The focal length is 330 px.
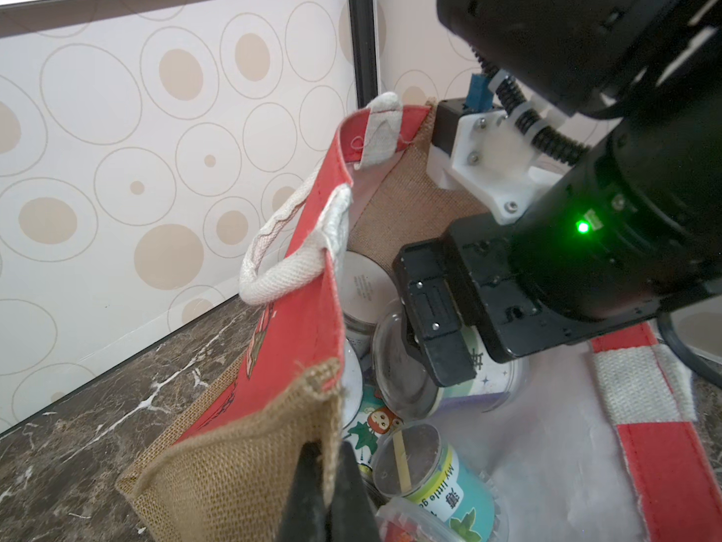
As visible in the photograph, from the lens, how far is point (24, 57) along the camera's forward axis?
32.3cm

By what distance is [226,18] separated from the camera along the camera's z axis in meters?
0.45

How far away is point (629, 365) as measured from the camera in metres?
0.20

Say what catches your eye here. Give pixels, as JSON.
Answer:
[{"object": "canvas bag", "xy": [296, 335]}]

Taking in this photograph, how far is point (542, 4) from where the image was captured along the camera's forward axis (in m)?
0.10

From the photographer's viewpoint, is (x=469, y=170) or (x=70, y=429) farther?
(x=70, y=429)

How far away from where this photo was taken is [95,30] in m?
0.35

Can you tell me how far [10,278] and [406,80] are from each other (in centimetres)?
64.8

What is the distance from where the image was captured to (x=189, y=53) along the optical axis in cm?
43.0

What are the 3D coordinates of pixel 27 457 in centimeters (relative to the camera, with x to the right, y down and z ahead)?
(-40.6, 21.2, 36.1)

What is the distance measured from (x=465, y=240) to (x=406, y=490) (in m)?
0.15

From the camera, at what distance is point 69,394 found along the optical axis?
1.463 feet

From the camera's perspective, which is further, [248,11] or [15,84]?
[248,11]

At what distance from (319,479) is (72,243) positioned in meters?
0.51

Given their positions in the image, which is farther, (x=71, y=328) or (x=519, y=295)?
(x=71, y=328)

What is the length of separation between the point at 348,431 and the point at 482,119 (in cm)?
21.3

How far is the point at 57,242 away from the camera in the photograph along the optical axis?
39.7 centimetres

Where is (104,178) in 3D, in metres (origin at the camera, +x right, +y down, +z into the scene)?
(-0.346, -0.116, 0.410)
